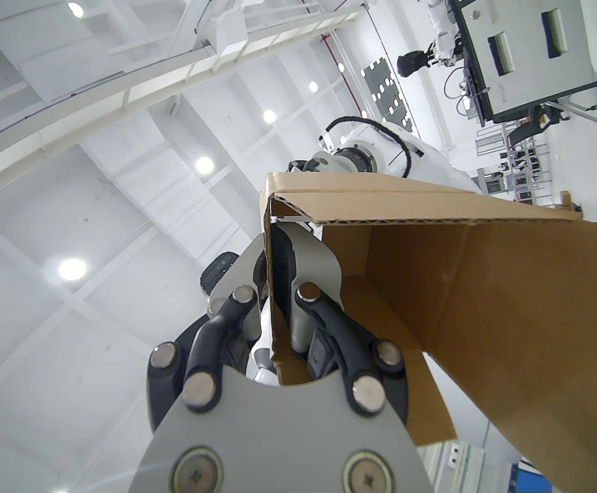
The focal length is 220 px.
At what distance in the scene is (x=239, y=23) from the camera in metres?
3.316

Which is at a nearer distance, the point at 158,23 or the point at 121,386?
the point at 121,386

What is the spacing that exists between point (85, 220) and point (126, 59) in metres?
2.293

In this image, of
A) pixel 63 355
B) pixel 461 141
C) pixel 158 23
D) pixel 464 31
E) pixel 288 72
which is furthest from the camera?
pixel 461 141

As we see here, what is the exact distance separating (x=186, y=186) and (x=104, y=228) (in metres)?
1.142

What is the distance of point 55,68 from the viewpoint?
7.575 ft

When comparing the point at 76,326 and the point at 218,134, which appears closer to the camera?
the point at 76,326

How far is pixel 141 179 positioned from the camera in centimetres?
286.3

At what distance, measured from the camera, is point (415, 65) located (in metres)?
1.724

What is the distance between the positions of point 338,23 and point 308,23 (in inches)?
76.07

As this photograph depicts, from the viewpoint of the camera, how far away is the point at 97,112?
96.75 inches

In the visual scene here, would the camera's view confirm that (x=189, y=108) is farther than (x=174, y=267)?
Yes

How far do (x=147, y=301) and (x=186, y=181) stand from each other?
173.9 cm

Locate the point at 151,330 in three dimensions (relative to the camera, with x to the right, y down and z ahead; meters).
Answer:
(-1.881, 1.266, 2.963)

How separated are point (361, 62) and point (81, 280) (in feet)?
29.148

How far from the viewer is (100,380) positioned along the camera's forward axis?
2602 mm

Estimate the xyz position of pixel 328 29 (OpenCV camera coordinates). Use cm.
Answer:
(112.5, -620.8, 638.9)

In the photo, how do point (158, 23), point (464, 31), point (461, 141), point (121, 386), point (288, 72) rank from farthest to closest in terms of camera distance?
point (461, 141), point (288, 72), point (158, 23), point (121, 386), point (464, 31)

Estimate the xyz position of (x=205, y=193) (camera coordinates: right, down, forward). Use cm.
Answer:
(-128.9, -64.3, 336.9)

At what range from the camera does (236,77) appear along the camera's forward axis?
445.1 cm

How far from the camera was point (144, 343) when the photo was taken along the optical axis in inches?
114.48

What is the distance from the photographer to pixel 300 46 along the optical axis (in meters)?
6.030

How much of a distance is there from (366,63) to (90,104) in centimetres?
764.4
